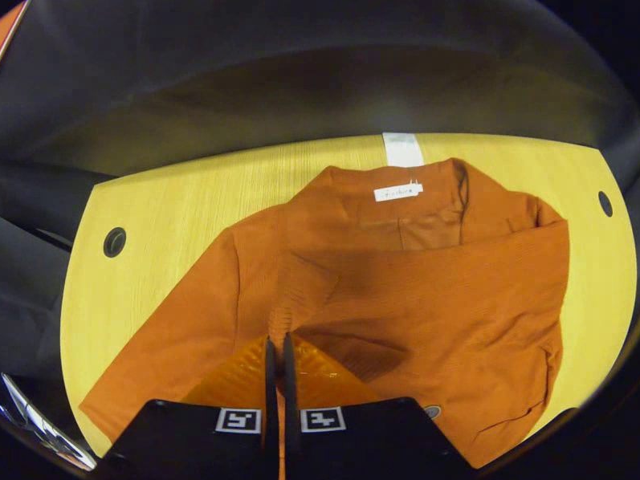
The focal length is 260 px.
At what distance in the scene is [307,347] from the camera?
0.13 m

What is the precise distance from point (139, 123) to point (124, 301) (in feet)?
0.87

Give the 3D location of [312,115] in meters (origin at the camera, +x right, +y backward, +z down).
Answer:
(-0.003, -0.266, -0.161)

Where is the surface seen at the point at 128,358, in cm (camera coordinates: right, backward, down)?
(-23.6, -23.2, 18.0)

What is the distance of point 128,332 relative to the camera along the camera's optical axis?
253 mm

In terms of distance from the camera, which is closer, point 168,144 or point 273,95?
point 273,95

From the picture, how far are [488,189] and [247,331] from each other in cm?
32.3

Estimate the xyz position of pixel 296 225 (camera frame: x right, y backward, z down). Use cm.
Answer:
(-2.4, -27.0, -1.8)

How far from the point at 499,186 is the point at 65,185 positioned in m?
0.73

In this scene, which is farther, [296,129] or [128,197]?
[128,197]

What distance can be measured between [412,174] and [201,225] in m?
0.27

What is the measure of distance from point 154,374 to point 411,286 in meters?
0.31

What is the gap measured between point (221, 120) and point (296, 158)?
116 mm

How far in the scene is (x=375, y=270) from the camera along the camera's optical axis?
0.25 m

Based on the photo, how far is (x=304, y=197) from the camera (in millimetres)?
274

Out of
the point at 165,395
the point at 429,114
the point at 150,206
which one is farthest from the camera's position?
the point at 150,206

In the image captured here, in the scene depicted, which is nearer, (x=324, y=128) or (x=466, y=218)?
(x=466, y=218)

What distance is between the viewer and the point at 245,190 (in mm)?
316

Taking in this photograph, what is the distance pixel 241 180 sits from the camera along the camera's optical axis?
323 millimetres

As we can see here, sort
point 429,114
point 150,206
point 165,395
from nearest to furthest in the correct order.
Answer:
point 165,395 → point 429,114 → point 150,206

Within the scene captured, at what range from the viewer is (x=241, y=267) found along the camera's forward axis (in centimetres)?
25.6

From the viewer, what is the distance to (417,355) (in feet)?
0.68

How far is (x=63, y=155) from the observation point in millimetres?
215
